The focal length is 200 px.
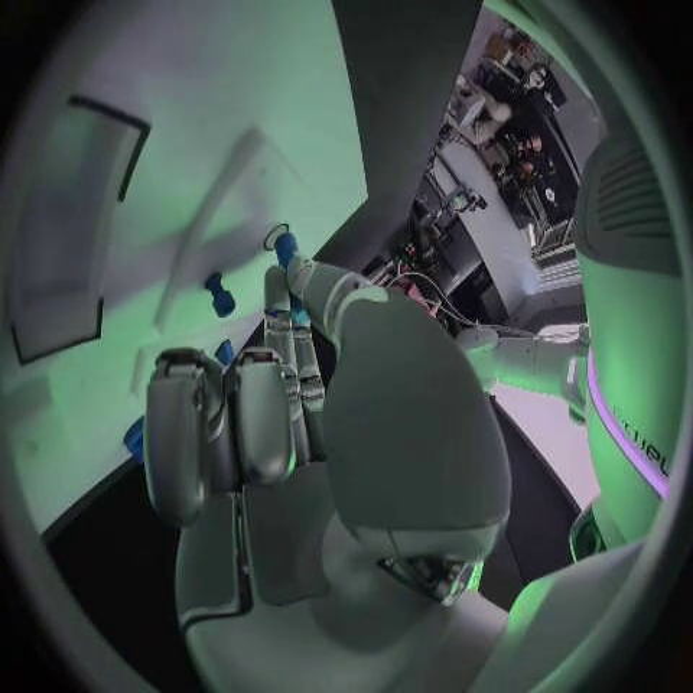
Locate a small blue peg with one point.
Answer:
(217, 296)

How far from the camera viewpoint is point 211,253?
8.9 cm

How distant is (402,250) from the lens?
1.921ft

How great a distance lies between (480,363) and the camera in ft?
1.250

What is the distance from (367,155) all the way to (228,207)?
122 millimetres

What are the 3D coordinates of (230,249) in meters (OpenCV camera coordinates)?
(-0.067, -0.046, 0.099)

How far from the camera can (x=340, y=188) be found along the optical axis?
0.488 ft

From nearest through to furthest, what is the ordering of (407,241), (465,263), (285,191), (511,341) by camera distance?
1. (285,191)
2. (511,341)
3. (407,241)
4. (465,263)

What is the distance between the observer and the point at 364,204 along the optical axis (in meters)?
0.214

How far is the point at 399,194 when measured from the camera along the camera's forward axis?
0.273 meters

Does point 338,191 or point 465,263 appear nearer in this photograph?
point 338,191

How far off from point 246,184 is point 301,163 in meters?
0.038

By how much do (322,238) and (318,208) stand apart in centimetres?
5.9

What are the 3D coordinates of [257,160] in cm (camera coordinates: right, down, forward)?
(-4.1, -7.1, 7.2)

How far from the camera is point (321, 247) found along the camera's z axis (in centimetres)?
22.3

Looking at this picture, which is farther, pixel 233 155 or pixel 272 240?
pixel 272 240

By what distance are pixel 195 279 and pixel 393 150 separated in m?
0.196

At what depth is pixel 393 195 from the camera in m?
0.259
